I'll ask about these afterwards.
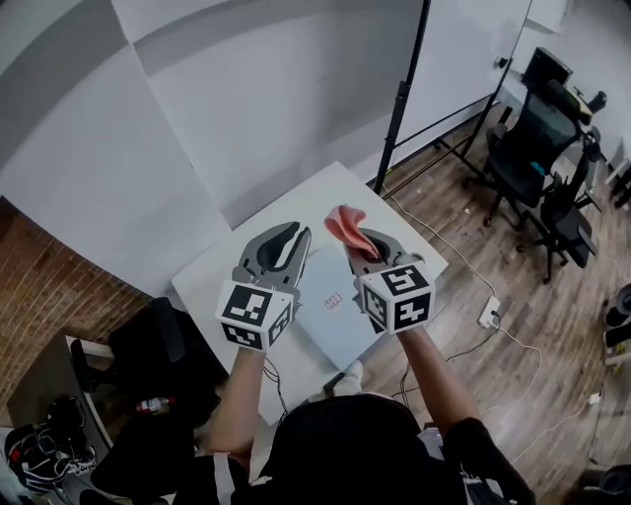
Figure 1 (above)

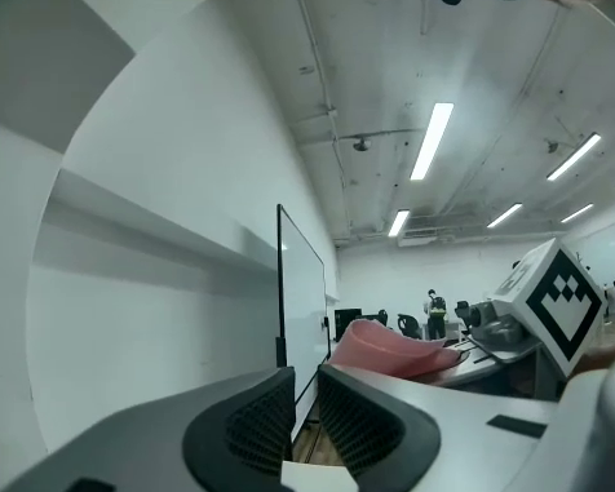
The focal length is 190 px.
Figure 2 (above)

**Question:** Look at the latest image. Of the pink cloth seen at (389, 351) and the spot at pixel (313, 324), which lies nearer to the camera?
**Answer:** That's the pink cloth seen at (389, 351).

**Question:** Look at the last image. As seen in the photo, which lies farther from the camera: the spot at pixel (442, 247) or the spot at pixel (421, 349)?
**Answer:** The spot at pixel (442, 247) is more distant.

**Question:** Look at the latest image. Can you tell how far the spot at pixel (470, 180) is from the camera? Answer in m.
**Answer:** It's roughly 3.151 meters from the lens.

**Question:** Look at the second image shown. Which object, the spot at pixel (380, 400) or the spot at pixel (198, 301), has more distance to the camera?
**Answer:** The spot at pixel (198, 301) is more distant.

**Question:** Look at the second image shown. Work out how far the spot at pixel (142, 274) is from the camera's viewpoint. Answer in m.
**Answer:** About 0.456 meters from the camera.

